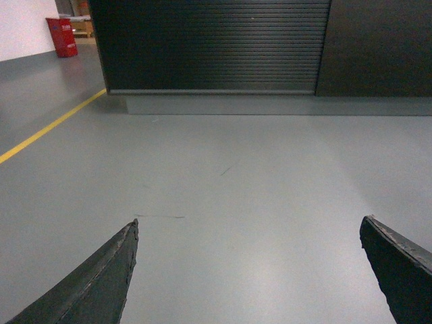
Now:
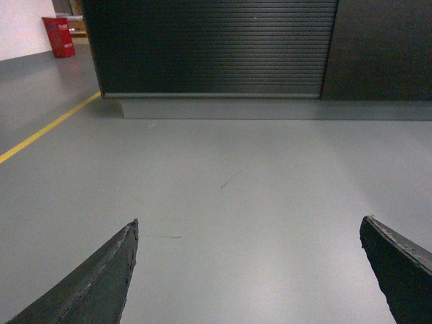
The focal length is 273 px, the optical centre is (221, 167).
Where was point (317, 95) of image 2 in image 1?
[312, 91]
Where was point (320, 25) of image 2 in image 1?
[314, 25]
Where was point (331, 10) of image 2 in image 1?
[324, 11]
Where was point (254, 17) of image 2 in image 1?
[252, 17]
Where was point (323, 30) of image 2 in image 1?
[317, 29]
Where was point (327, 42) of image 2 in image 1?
[320, 41]
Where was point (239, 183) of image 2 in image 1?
[238, 173]
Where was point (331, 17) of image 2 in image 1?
[324, 17]
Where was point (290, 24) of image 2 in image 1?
[286, 24]
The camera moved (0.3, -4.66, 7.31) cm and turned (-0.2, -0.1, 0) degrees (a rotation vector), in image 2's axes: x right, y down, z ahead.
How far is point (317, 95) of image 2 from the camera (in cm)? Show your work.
In image 1: (312, 91)
Lens distortion: small
Corrected for the turn = (312, 91) rotated by (0.2, 0.1, 0) degrees = (313, 90)
Parallax in y = 90 - 95 = -5 px, too small to triangulate
Depth by eye: about 157.8 cm
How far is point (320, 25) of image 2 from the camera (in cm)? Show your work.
In image 1: (314, 25)
Lens distortion: small
Corrected for the turn = (314, 25) rotated by (0.2, 0.1, 0) degrees = (315, 24)
Parallax in x = 315 - 320 = -5 px, too small to triangulate
Depth by eye: about 140.2 cm
